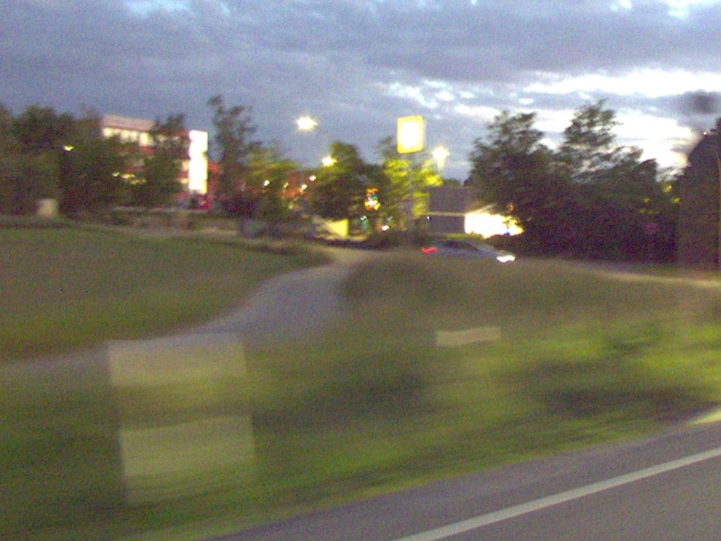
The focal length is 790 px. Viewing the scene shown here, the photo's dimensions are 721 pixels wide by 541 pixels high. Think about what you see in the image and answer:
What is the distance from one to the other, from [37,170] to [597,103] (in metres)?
48.2

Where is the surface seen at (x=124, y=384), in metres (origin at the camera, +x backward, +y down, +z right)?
(-7.00, 0.91, -1.92)

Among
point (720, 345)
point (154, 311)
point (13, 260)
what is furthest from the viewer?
point (13, 260)

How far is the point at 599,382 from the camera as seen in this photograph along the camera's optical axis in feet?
25.8

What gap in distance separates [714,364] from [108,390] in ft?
21.5

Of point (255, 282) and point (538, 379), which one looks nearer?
point (538, 379)

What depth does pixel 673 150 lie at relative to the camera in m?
9.11

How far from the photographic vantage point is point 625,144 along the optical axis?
6463cm

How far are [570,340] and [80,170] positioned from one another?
265 ft

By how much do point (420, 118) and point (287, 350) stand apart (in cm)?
5036

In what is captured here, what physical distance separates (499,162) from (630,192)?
11.6 metres

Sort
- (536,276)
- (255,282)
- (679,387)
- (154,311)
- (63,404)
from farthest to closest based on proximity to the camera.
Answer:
(255,282)
(536,276)
(154,311)
(679,387)
(63,404)

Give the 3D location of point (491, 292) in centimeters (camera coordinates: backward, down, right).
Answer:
(-1972, 53, 332)

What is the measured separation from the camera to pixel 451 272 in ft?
81.9

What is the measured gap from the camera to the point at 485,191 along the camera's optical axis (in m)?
63.0

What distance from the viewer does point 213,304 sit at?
19598 mm

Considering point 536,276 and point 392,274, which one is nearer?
point 536,276

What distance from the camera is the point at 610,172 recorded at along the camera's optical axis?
60796 millimetres

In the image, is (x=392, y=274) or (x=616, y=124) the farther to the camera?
(x=616, y=124)

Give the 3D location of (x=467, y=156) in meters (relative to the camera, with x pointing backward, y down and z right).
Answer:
(-60.91, -8.54, 8.38)

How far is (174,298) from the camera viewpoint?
18057mm

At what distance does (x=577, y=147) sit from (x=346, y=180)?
2031cm

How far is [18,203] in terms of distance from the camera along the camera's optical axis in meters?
72.0
